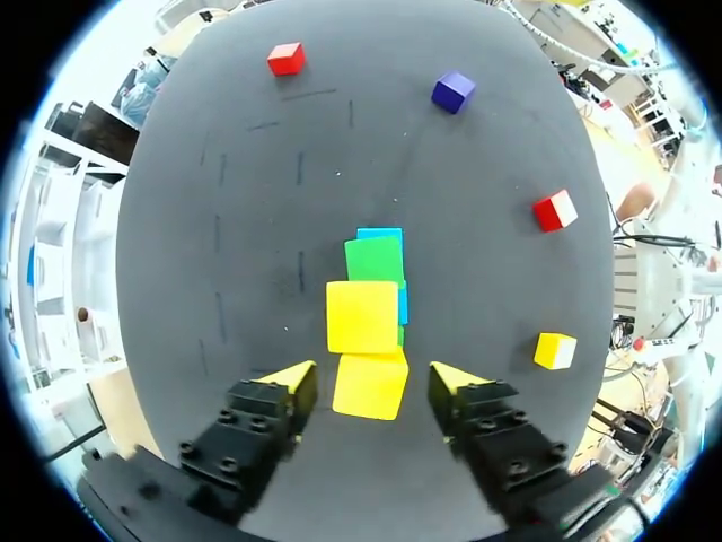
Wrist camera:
How far is the spot at 526,227 from where the picture was taken? Round it.
Approximately 19 centimeters.

Compute the norm of the vector from the spot at 531,106 to the spot at 545,426. Round it.
Approximately 40 centimeters.

distance from the spot at 279,295 to the spot at 526,227? Round it.
Approximately 23 centimeters.

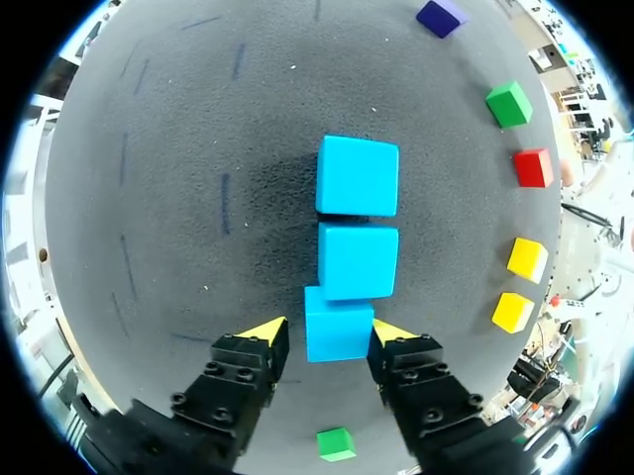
How far is the spot at 427,294 from where the picture was taken? Round it.
Approximately 12 centimeters.

Compute the norm of the vector from the spot at 417,279 to the spot at 400,119. Round it.
Approximately 10 centimeters.

distance from the spot at 230,225 to the spot at 457,361? Round it.
Approximately 22 centimeters.

